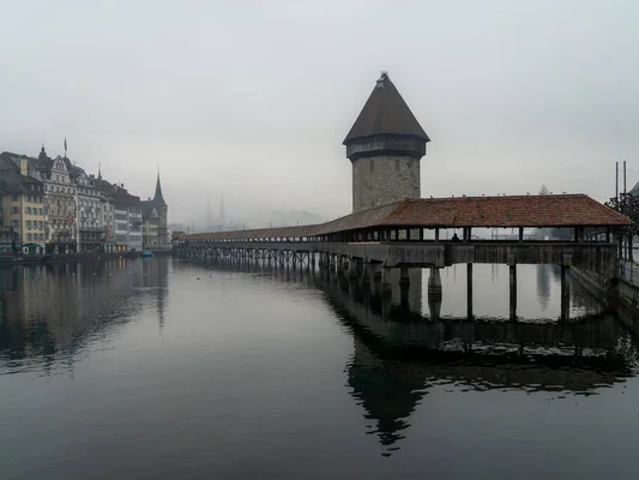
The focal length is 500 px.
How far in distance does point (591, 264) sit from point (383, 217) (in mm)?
11793

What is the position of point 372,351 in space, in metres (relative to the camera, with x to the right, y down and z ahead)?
(2.06, 4.33, 19.45)

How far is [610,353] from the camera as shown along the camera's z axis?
60.5ft

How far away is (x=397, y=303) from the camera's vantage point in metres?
31.9

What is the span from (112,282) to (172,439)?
4132cm

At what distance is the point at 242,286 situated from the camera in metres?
45.8

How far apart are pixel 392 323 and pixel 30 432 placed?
17.1 metres

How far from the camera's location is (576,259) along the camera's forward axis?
26.0m

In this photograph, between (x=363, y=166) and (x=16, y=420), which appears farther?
(x=363, y=166)

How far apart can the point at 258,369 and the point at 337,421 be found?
17.9ft

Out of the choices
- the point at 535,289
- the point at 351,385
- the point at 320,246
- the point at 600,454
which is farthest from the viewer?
the point at 320,246

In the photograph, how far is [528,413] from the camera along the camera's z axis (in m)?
12.6

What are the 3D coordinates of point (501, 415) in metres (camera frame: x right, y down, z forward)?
(4.55, 4.38, 12.42)

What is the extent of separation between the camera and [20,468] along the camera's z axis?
10000mm

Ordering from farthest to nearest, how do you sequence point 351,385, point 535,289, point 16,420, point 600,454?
point 535,289 > point 351,385 > point 16,420 > point 600,454

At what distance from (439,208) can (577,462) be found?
20821 mm

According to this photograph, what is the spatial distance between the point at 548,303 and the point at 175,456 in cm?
2837

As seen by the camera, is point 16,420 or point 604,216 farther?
point 604,216

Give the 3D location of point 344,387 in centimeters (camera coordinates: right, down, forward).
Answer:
(75, 438, 1486)

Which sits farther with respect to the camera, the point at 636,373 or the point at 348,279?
the point at 348,279

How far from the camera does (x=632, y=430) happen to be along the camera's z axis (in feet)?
37.7

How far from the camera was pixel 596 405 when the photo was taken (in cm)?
1315

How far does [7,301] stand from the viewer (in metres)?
34.5
